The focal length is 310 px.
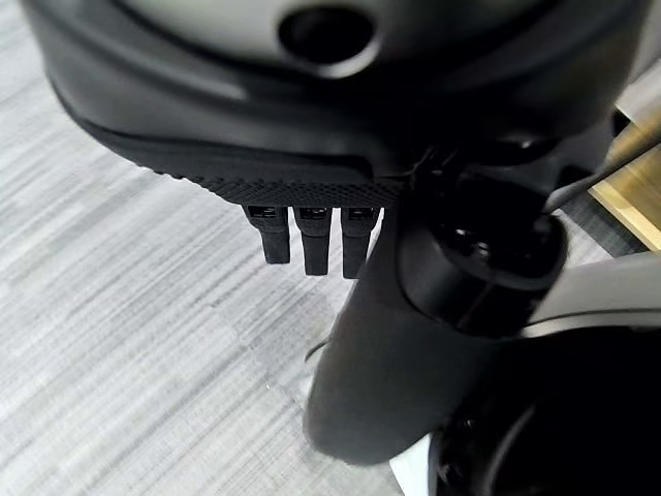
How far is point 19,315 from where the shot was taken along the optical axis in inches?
22.48

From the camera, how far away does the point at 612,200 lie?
0.66m

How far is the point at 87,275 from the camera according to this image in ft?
1.96

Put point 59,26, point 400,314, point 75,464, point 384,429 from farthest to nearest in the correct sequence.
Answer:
point 75,464
point 384,429
point 400,314
point 59,26

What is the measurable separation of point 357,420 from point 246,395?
20.65 inches

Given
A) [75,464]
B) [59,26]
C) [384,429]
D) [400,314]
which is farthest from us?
[75,464]

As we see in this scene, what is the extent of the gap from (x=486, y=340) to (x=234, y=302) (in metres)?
0.59

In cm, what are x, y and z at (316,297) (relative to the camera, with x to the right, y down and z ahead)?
(-5.5, 7.2, 60.1)

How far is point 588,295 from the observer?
10.0cm

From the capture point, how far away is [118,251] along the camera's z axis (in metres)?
0.61

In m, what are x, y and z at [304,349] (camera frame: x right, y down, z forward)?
(-0.076, 0.166, 0.579)

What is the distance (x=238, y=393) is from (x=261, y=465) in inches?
4.90

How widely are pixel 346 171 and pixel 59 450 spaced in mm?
751

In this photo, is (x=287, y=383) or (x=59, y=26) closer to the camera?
(x=59, y=26)

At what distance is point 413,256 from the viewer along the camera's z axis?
0.06 m

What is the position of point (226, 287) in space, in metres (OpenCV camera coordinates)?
(-0.226, 0.054, 0.600)

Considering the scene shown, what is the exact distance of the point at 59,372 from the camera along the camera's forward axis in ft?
1.81

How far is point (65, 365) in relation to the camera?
55.5 centimetres

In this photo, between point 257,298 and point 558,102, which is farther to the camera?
point 257,298

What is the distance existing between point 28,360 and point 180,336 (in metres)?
0.26

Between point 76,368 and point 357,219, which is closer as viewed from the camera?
point 357,219

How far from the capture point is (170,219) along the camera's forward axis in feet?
2.06

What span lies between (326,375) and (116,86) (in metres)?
0.09
